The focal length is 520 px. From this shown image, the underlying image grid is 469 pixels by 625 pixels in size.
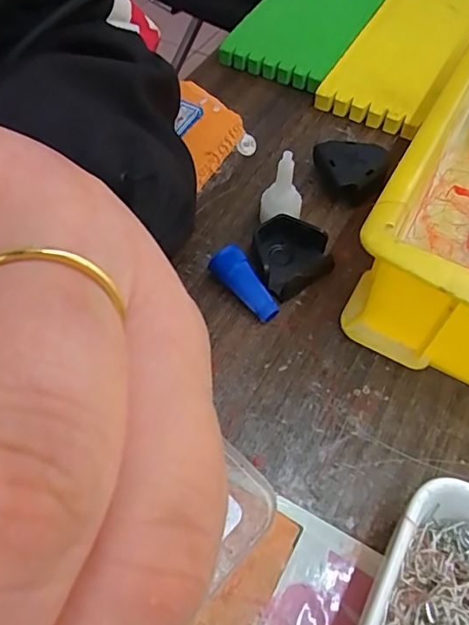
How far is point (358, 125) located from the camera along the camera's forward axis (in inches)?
12.86

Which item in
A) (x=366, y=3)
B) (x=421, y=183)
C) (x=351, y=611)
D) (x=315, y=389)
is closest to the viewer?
(x=351, y=611)

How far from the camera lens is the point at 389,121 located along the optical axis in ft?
1.042

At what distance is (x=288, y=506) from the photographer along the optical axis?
0.208 metres

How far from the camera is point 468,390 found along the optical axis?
0.237m

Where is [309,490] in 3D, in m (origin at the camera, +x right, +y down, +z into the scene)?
(0.029, 0.069, 0.214)

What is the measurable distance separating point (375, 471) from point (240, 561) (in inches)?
2.54

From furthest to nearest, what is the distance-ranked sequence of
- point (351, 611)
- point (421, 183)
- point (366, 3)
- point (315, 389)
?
point (366, 3), point (315, 389), point (421, 183), point (351, 611)

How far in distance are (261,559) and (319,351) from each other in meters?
0.090

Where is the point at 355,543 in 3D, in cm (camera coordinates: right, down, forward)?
(4.5, 8.5, 20.4)

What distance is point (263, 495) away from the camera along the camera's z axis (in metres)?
0.207

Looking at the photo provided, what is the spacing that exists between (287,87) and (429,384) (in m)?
0.221

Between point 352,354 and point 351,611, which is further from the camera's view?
point 352,354

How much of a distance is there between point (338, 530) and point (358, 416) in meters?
0.046

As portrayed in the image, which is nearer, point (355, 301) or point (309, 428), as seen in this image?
point (309, 428)

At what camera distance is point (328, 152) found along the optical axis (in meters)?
0.285

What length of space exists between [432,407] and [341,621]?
91 mm

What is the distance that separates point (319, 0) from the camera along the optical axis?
394mm

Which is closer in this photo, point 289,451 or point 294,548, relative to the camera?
point 294,548

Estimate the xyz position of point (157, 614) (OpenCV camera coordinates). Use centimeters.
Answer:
(-0.8, 2.9, 5.4)

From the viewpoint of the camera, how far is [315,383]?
237 millimetres

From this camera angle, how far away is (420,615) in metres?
0.180
